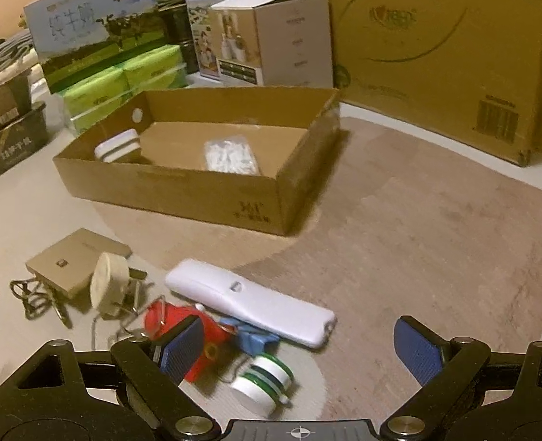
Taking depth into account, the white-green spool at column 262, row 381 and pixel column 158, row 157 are 378 millimeters apart.
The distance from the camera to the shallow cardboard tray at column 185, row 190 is 350 millimeters.
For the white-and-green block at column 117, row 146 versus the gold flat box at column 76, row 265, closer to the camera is the gold flat box.
